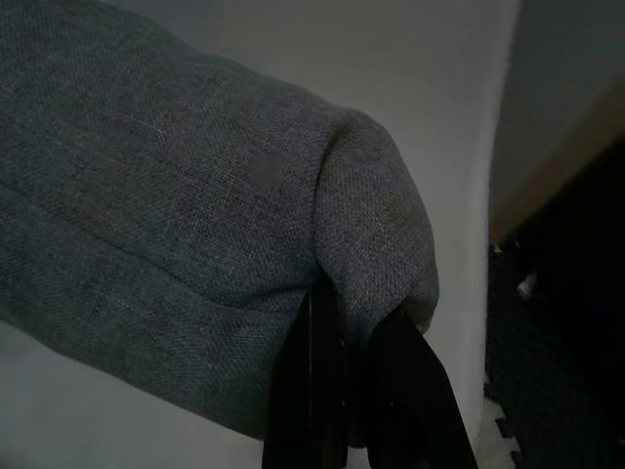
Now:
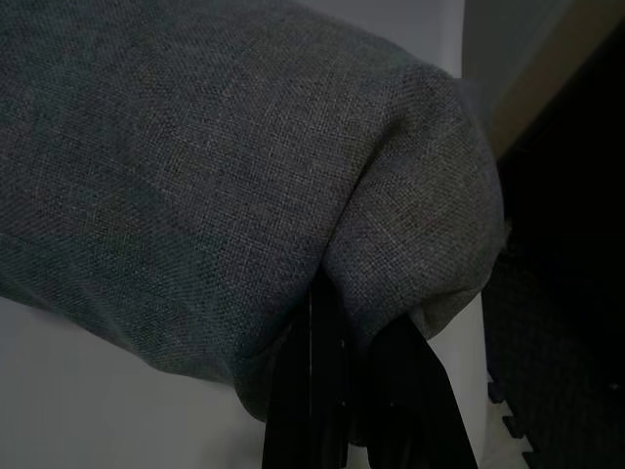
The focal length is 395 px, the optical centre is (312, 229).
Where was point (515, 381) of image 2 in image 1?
[526, 421]
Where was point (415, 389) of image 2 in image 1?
on the gripper
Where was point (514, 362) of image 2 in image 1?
[526, 404]
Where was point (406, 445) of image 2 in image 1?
on the gripper
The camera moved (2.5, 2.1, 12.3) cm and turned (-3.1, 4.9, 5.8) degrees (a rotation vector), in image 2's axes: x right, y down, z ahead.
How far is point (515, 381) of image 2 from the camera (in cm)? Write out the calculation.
Same point in image 1: (526, 421)
Lens distortion: small
Without the rotation = (526, 421) rotated by (3.1, -4.9, -5.8) degrees = (496, 369)
Parallax in x = 496 - 515 = -19 px
Pixels from centre = 496 - 312 = 184 px
Depth = (focal length * move right - pixels from centre * move ahead) / parallax = (395 * 2.5 - 184 * 12.3) / (-19) = (987.5 - 2263.2) / (-19) = -1275.7 / (-19) = 67.1 cm
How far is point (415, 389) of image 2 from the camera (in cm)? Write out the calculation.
Same point in image 1: it moves with the camera, so can't triangulate
Depth ~ 6.7 cm
